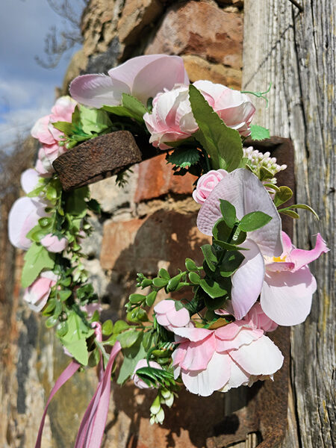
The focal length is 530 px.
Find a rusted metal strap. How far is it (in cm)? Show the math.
Pixel: (101, 158)
Opposite edges: (57, 173), (148, 143)
Apparent size = sqrt((148 - 57)^2 + (173 - 143)^2) = 96 px
Actual size ≈ 6.9 cm
Distance from the camera = focal length * actual size / apparent size = 530 * 6.9 / 96 = 38.1 cm
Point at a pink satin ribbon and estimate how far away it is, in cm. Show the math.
Pixel: (95, 406)
Opposite edges: (75, 446), (99, 325)
Apparent size = sqrt((99 - 75)^2 + (446 - 325)^2) = 123 px
Actual size ≈ 9.3 cm
Distance from the camera = focal length * actual size / apparent size = 530 * 9.3 / 123 = 40.1 cm
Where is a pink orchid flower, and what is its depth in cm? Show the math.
Pixel: (255, 240)
Opposite edges: (237, 169), (245, 314)
Apparent size = sqrt((245 - 237)^2 + (314 - 169)^2) = 145 px
Actual size ≈ 8.3 cm
Distance from the camera = focal length * actual size / apparent size = 530 * 8.3 / 145 = 30.3 cm
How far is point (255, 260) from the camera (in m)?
0.304
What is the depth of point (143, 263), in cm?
50.9
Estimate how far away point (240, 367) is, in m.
0.313
